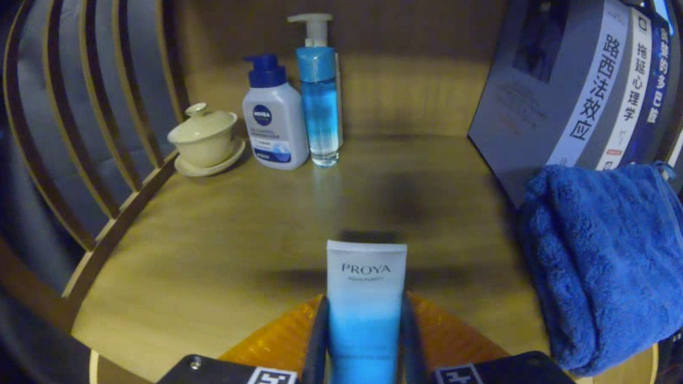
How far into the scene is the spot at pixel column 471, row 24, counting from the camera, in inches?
I'd estimate 9.7 in.
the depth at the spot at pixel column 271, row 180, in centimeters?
Depth: 28.7 cm.
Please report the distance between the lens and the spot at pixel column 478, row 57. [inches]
About 10.9 in.
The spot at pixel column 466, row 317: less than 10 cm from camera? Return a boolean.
False
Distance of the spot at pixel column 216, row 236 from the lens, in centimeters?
Somewhere near 22.0 cm.
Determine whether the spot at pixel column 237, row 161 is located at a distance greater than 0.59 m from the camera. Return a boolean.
False
